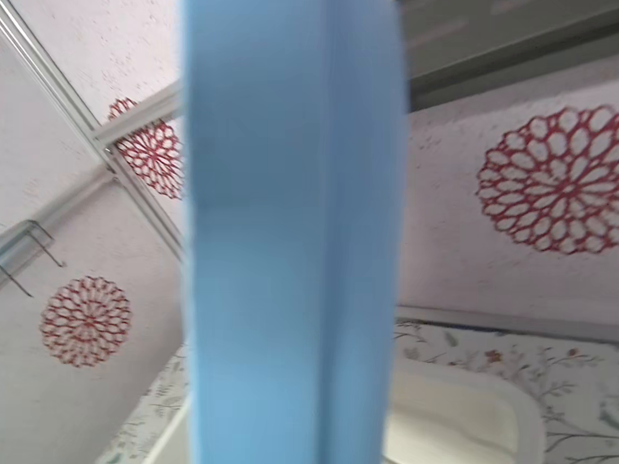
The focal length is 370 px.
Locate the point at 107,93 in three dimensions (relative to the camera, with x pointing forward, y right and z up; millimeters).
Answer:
(649, -369, 235)

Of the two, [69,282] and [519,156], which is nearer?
[519,156]

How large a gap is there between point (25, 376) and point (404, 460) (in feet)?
2.16

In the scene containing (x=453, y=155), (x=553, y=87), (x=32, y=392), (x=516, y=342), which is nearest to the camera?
(x=553, y=87)

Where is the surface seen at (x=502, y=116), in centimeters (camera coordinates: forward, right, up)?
(38.8, 19.2, 10.8)

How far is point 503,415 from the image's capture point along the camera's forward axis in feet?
0.86

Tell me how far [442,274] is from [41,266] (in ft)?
2.31

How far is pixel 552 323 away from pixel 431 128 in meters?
0.28

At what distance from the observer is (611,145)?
364 mm

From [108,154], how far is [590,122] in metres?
0.77

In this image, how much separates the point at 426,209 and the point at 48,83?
70.7 cm

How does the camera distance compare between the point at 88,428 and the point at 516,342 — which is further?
the point at 88,428

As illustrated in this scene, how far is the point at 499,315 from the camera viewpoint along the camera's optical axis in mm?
535

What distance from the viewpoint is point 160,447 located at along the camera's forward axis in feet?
1.18

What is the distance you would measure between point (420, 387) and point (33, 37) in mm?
816

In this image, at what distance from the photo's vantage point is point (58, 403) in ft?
2.17

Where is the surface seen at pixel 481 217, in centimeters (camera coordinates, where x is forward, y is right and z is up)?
(47.1, 20.9, 1.6)

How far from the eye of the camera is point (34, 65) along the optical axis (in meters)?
0.65

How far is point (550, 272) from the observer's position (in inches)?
18.69

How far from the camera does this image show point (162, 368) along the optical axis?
83.3 centimetres

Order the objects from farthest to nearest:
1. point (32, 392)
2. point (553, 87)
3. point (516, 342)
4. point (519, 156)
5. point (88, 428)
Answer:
point (88, 428) → point (32, 392) → point (516, 342) → point (519, 156) → point (553, 87)

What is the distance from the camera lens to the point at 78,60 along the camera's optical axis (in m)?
0.63
